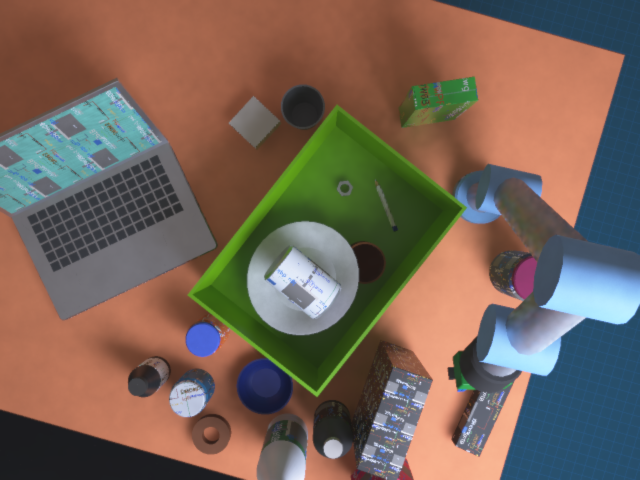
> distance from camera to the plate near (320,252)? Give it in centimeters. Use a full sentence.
From the lens, the plate near (320,252) is about 113 centimeters away.
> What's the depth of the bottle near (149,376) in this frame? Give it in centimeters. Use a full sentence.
Judging by eye, the bottle near (149,376) is 109 centimeters from the camera.
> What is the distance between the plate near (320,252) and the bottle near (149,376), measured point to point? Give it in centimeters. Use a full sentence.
Measured in 3D, the distance from the plate near (320,252) to the bottle near (149,376) is 36 centimeters.
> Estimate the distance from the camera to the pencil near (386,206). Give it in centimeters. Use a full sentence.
The pencil near (386,206) appears at a camera distance of 117 centimeters.
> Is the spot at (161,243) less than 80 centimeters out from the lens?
No.
